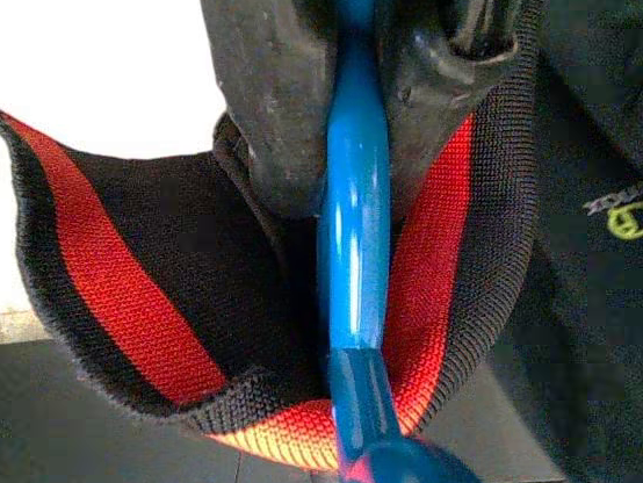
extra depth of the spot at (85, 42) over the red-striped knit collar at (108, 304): 71.0 centimeters
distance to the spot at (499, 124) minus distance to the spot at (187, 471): -57.7 centimeters
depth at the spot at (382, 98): 6.3 centimeters
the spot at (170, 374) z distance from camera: 7.6 centimeters
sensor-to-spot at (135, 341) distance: 7.6 centimeters
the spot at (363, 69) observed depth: 6.3 centimeters
